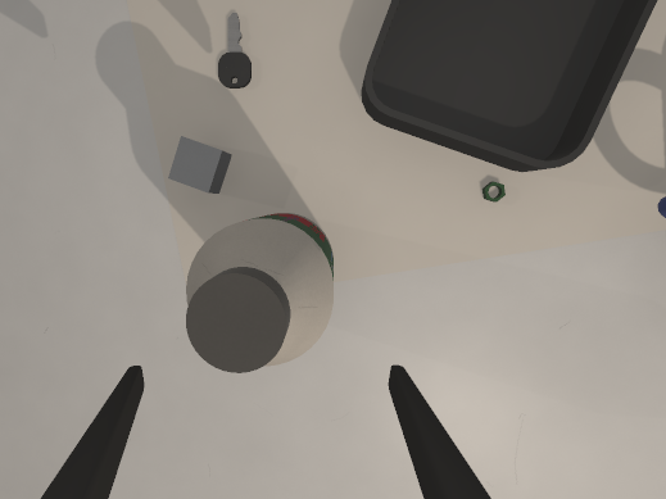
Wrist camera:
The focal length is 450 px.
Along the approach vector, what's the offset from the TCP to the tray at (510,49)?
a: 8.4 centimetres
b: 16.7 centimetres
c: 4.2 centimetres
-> b
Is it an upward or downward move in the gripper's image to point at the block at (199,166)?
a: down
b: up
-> b
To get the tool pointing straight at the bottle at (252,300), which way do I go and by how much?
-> 0.4 centimetres to the left, 0.7 centimetres up.
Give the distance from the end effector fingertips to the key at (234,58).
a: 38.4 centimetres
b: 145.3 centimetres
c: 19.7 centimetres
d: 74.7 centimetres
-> c
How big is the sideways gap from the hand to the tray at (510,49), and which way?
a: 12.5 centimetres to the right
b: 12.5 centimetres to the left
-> a
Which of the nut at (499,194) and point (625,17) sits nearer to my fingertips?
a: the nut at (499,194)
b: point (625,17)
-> a
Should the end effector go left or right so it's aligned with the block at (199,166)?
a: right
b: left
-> b
